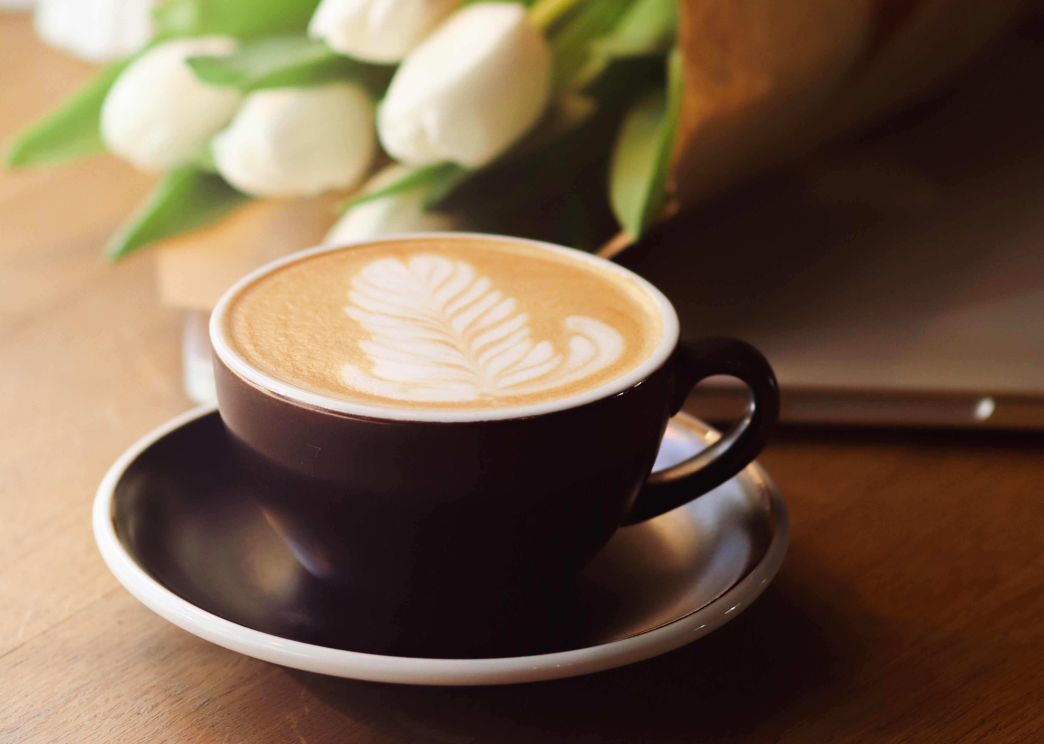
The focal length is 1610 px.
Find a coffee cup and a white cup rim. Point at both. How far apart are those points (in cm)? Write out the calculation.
Coffee cup: at (465, 412), depth: about 34.4 cm
White cup rim: at (439, 417), depth: about 34.2 cm
Gap across the image: about 0.6 cm
Depth gap = 34.4 - 34.2 = 0.2 cm
Straight-line distance = sqrt(gap across the image^2 + depth gap^2) = sqrt(0.6^2 + 0.2^2) = 0.6 cm
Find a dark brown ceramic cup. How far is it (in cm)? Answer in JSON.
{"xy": [478, 472], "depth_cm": 34.7}
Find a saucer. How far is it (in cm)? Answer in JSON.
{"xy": [318, 625], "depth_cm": 37.0}
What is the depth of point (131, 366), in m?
0.538
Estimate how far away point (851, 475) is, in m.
0.475
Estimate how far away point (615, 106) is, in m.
0.537
